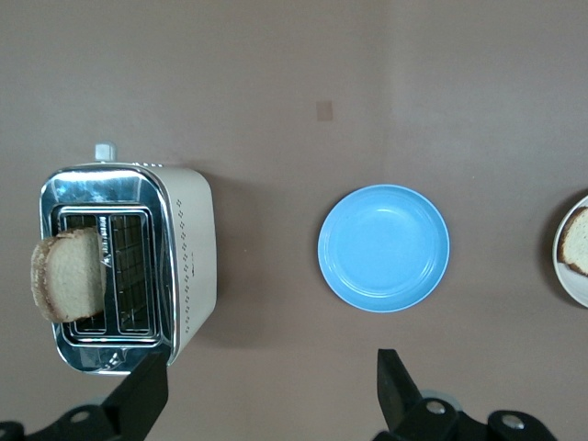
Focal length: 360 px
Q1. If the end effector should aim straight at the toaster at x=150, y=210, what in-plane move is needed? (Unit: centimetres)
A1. left: 15.1 cm, then up: 5.7 cm

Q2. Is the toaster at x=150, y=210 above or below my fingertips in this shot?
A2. above

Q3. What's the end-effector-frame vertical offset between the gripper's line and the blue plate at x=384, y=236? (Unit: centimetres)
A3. up: 0.9 cm

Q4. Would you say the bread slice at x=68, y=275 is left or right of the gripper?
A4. left

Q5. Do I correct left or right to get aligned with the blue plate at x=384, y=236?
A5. right

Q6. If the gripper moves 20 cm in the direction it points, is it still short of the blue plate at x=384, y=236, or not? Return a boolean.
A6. true

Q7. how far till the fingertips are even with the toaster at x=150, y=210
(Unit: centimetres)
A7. 23.0 cm

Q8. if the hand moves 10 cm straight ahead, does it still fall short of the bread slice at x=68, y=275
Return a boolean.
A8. true

